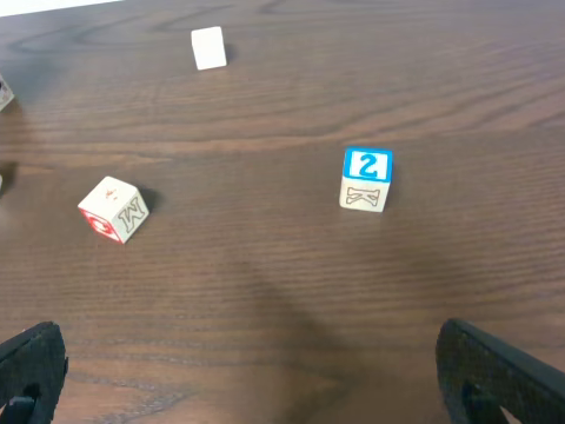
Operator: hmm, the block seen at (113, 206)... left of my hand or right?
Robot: Left.
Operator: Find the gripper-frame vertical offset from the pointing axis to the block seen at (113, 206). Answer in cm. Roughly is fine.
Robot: Down by 3 centimetres.
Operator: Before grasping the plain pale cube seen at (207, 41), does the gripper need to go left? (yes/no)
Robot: Yes.
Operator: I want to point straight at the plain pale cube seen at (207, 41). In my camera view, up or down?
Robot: Up.
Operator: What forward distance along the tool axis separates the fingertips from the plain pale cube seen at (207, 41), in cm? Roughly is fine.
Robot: 35 centimetres.
